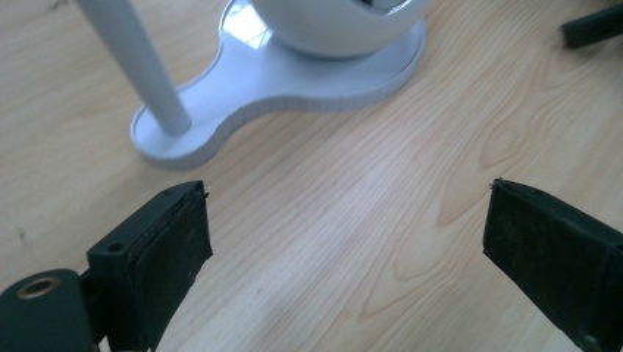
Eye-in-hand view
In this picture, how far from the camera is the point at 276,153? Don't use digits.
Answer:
Nine inches
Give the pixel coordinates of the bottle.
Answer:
No bottle in this image
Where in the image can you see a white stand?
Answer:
294,81
